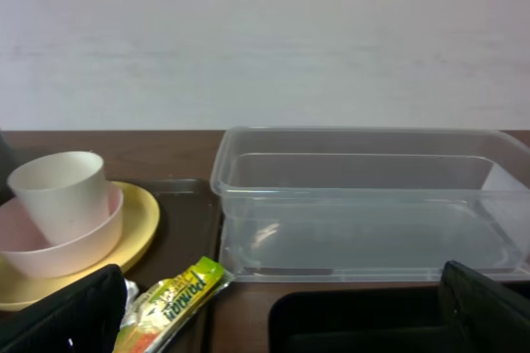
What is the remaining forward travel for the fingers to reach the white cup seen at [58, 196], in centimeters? 16.6 cm
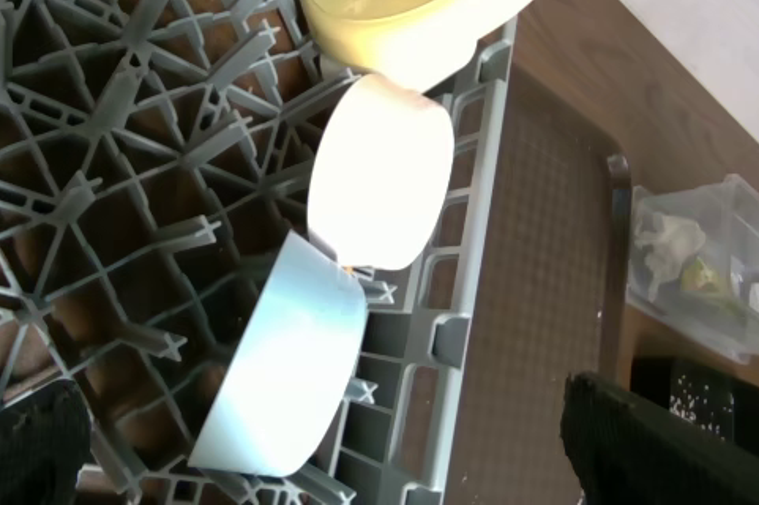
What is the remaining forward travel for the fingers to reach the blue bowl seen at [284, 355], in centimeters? 8.8 cm
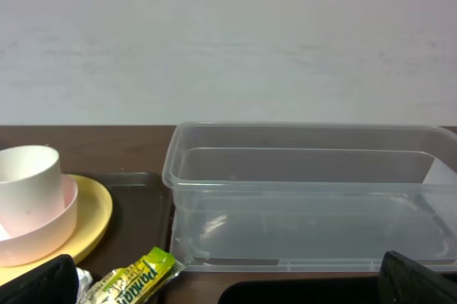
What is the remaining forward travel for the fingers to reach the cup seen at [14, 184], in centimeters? 16.7 cm
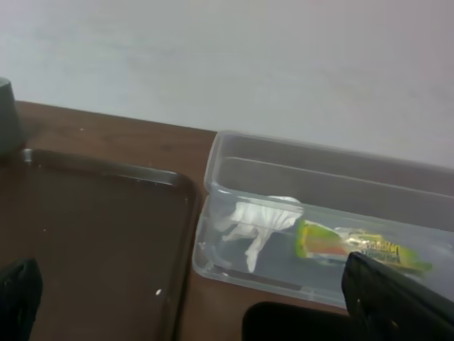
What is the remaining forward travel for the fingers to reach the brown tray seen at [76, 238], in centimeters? 19.7 cm
